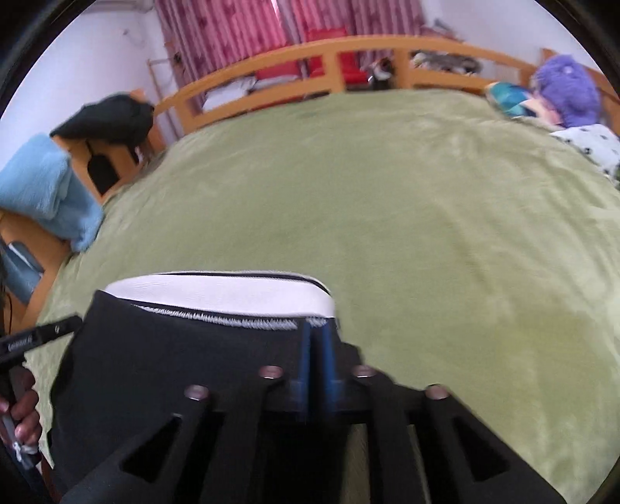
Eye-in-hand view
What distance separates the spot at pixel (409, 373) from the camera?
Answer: 14.8 centimeters.
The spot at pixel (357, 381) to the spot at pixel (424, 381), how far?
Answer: 9.6 centimeters.
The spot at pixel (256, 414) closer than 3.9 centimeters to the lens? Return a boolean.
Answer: False
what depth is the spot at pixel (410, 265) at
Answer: 21.1 centimeters.
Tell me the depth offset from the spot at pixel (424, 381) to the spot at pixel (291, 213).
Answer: 16.7 centimeters.
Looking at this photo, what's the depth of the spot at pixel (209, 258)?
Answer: 28.1 centimeters.
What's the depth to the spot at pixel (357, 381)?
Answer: 7.8 centimeters.
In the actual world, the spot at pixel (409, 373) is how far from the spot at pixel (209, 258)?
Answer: 25.4 centimeters.
